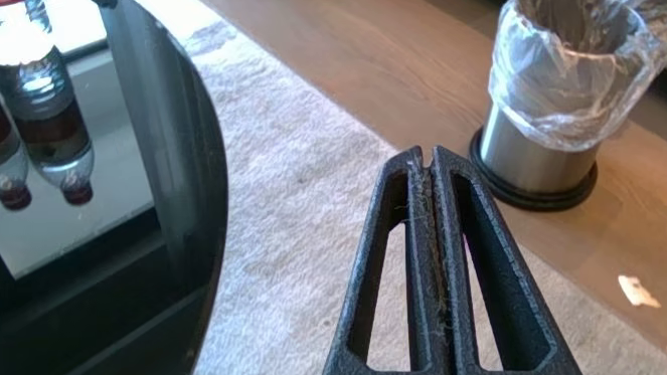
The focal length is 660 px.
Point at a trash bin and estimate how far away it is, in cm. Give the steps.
Pixel: (564, 92)
Endpoints: (497, 33), (627, 114)
Apparent size = sqrt((627 - 497)^2 + (114 - 33)^2) = 153 px
Actual size: about 21.8 cm
Distance = focal length * actual size / apparent size = 660 * 21.8 / 153 = 94.0 cm
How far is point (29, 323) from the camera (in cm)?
39.2
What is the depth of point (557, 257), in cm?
103.3
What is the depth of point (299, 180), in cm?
111.0
